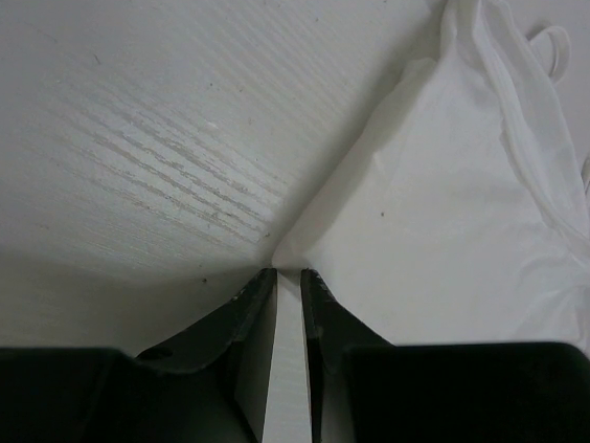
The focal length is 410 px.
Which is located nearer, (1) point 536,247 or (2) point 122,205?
(2) point 122,205

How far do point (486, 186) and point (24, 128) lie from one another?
23.3 cm

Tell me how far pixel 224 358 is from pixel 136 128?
77mm

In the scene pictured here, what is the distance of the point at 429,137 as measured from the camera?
201 millimetres

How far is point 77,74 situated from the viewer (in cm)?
10.7

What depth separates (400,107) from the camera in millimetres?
181

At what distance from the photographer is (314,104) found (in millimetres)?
157

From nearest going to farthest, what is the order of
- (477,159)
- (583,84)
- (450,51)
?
(450,51), (477,159), (583,84)

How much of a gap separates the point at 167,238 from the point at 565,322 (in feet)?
1.243

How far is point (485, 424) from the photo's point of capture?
0.029 meters

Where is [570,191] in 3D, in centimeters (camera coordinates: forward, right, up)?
(32.8, 22.4, 2.5)

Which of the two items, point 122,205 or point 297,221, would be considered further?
point 297,221

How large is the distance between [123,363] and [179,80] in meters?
0.106

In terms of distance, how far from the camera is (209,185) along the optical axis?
13.4 centimetres

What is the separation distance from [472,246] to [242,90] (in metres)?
0.175

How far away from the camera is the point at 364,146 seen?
17.3 cm

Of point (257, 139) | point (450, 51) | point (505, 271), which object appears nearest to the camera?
point (257, 139)

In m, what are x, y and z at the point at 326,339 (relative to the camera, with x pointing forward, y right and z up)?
(0.081, 0.006, -0.024)

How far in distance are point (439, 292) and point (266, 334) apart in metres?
0.139

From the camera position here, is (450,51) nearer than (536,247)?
Yes

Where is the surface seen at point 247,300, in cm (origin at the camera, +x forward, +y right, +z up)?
(10.9, -1.3, -2.1)

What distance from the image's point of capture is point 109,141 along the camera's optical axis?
0.114 meters

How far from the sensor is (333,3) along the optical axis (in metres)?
0.157
